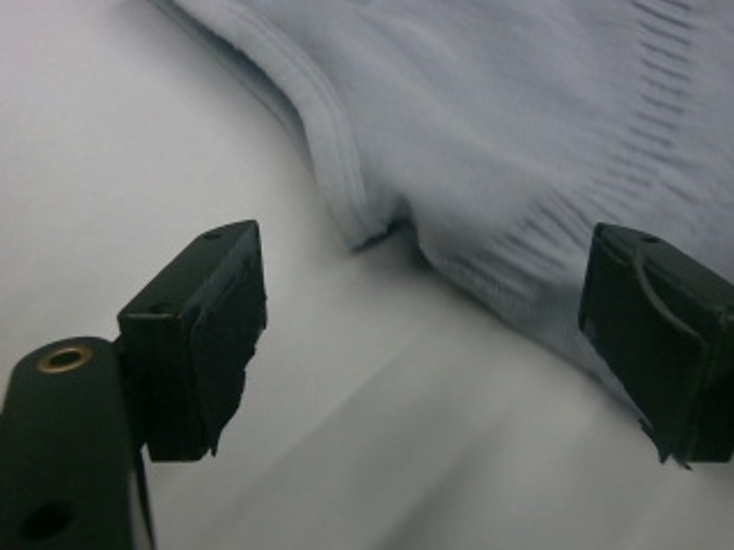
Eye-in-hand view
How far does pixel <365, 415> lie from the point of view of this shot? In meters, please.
Its depth is about 0.13 meters.
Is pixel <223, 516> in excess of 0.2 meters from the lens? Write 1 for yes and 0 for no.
0
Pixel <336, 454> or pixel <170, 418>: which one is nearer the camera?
Going with pixel <170, 418>.
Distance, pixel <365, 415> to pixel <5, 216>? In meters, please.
Straight line: 0.13 meters.
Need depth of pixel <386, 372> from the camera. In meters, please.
About 0.13 meters.
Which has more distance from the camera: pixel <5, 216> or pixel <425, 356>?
Pixel <5, 216> is the more distant one.
